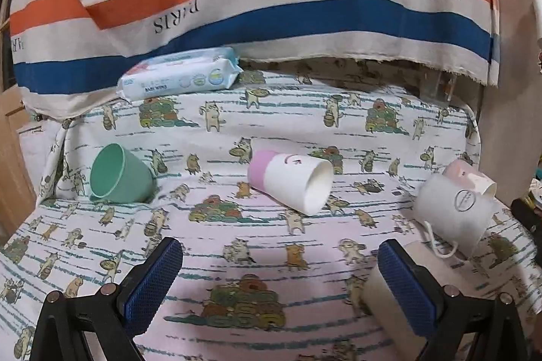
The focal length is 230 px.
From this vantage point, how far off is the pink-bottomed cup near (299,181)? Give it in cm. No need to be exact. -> 28 cm.
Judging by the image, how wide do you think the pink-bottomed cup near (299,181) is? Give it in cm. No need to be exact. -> 7 cm.
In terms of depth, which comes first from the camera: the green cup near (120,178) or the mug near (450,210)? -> The mug.
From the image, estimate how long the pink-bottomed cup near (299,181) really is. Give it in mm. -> 125 mm.
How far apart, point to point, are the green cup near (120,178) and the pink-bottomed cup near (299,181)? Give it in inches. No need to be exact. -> 10 in.
